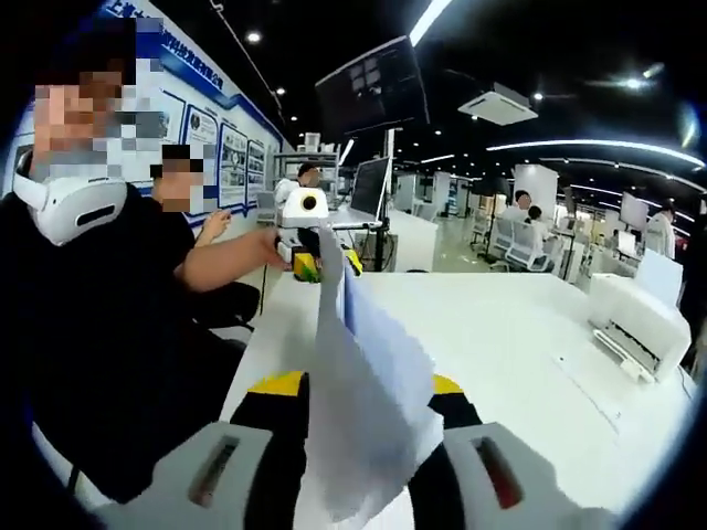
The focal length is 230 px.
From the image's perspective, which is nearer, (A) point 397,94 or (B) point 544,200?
(A) point 397,94

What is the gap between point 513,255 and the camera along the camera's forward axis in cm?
254.1

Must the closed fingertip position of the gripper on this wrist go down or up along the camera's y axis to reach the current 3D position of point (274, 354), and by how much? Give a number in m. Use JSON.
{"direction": "down", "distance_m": 0.084}

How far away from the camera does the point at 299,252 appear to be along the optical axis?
1.023ft

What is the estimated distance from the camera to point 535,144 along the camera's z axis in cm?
305.0

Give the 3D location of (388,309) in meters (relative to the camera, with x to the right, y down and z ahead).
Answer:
(0.076, 0.092, 0.515)

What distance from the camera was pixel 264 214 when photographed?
3772mm

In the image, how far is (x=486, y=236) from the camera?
4106 mm

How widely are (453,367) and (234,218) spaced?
10.867 feet

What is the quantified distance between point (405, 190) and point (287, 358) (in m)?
4.250

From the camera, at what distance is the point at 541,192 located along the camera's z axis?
13.878 ft

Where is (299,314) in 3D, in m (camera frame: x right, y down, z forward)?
(-0.115, 0.095, 0.474)

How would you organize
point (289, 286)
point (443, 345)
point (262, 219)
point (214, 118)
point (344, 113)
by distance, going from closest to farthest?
1. point (443, 345)
2. point (289, 286)
3. point (344, 113)
4. point (214, 118)
5. point (262, 219)

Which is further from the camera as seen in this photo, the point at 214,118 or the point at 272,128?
the point at 272,128

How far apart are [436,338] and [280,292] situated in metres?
0.388

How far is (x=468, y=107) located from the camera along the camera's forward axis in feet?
8.061

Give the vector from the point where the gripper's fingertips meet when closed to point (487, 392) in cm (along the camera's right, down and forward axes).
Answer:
(18.6, 12.8, 14.0)

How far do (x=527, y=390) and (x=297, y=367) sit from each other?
1.208 feet

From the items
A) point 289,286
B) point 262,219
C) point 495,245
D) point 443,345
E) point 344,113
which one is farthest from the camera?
point 262,219

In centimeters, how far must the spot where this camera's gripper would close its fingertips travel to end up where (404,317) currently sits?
37.5

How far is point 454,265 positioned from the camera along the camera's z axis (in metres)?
3.496

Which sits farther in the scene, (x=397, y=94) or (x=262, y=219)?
(x=262, y=219)

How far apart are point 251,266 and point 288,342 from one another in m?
0.158

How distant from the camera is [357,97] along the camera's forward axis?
75.1 centimetres

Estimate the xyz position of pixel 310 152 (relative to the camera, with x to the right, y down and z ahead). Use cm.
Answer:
(-91.6, -243.8, 440.6)

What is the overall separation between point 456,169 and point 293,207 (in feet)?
18.596

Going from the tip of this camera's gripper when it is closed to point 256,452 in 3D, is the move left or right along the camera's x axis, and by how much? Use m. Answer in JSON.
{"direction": "left", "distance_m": 0.039}
